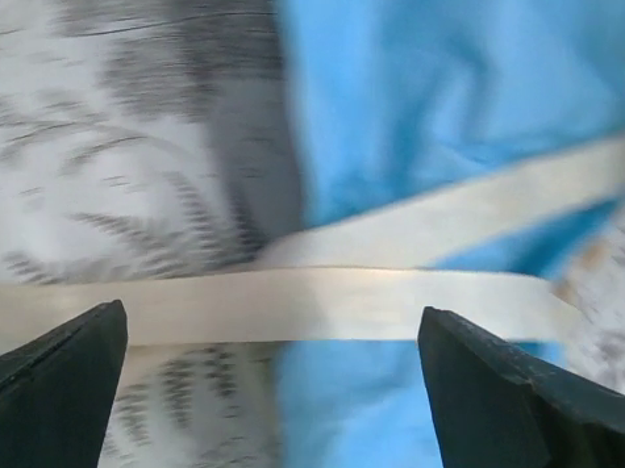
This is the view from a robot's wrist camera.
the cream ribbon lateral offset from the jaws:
0.022 metres right
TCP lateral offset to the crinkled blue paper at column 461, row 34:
0.067 metres right
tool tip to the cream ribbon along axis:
0.037 metres
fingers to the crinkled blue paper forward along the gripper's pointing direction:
0.107 metres
